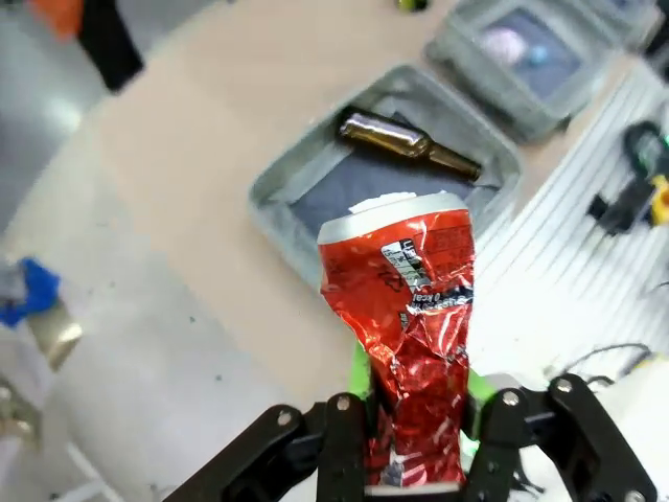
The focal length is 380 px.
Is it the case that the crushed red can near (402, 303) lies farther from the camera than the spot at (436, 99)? No
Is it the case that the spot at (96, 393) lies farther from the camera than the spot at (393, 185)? Yes
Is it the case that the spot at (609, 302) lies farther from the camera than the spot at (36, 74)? No
